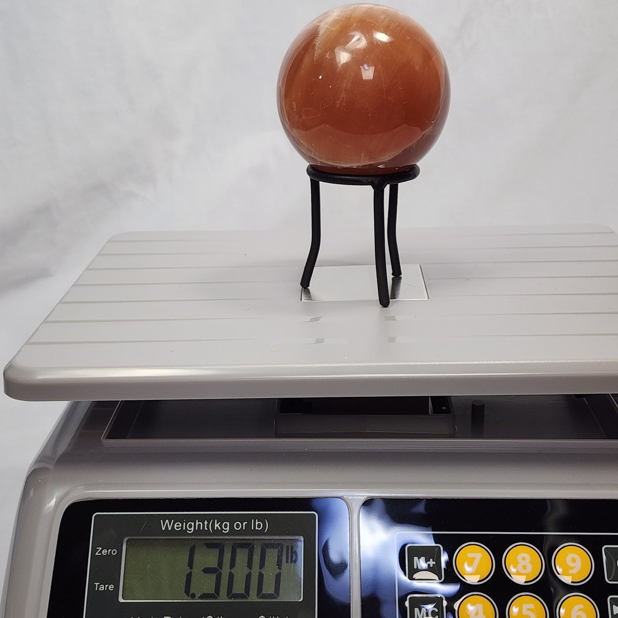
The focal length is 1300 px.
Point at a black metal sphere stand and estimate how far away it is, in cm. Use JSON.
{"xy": [378, 220], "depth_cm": 55.0}
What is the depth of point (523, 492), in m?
0.501
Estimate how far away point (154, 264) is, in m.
0.615
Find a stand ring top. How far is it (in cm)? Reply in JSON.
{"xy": [364, 177], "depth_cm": 54.3}
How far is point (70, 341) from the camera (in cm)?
51.7
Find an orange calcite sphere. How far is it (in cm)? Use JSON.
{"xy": [363, 91], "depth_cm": 52.0}
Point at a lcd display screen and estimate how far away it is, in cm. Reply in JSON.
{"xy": [213, 569], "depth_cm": 50.4}
